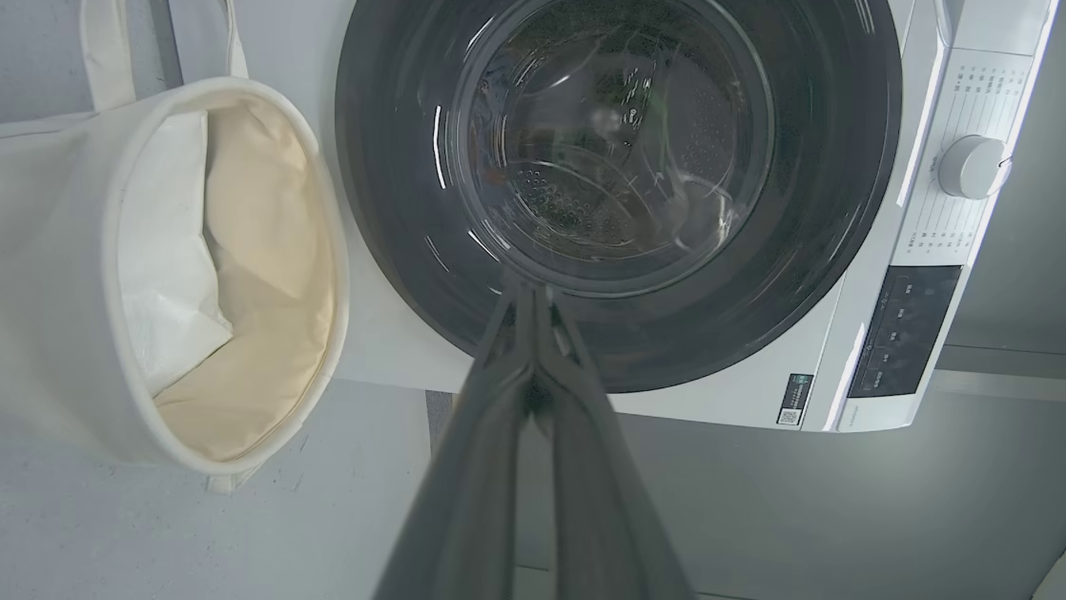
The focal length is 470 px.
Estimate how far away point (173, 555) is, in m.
0.618
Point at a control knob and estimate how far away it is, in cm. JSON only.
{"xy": [972, 165], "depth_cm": 42.5}
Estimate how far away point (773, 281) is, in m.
0.454
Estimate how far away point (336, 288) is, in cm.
54.3
